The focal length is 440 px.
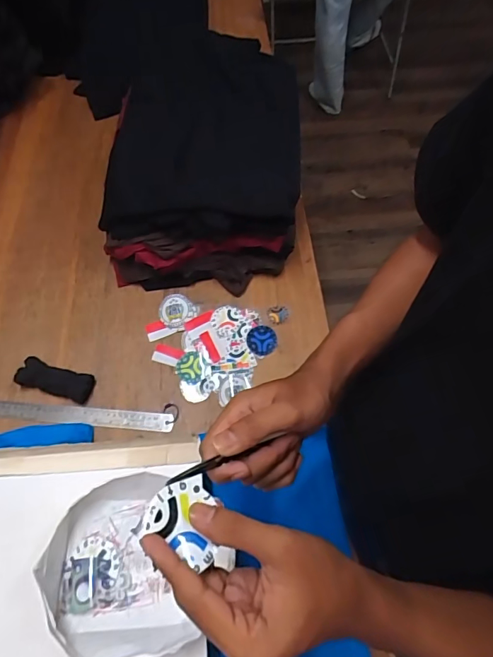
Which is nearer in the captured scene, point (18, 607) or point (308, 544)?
point (308, 544)

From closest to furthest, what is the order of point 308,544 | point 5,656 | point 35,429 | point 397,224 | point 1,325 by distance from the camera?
point 308,544
point 5,656
point 35,429
point 1,325
point 397,224

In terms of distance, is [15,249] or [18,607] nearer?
[18,607]

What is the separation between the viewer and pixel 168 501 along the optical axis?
318 millimetres

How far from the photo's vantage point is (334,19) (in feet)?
5.511

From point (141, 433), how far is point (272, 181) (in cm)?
51.2

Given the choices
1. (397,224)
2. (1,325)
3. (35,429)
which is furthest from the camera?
(397,224)

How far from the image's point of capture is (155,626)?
496 mm

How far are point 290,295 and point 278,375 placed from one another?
15.7cm

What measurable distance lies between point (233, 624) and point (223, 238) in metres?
0.587

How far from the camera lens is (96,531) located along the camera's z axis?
0.535 m

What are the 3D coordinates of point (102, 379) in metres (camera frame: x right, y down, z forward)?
(-0.247, 0.083, 0.776)

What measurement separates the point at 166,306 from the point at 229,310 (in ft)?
0.385

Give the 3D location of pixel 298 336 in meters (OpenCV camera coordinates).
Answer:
(0.095, 0.011, 0.806)

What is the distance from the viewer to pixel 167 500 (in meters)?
0.318

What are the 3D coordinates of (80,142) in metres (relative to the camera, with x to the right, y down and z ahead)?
(-0.388, -0.440, 0.986)

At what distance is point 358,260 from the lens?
1.747 meters

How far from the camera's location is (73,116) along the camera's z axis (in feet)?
3.288

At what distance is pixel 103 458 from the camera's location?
1.879 feet

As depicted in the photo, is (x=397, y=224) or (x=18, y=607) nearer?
(x=18, y=607)

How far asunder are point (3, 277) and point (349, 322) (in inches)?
28.43

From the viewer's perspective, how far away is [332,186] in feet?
6.317

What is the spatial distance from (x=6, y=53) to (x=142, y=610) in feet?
3.638
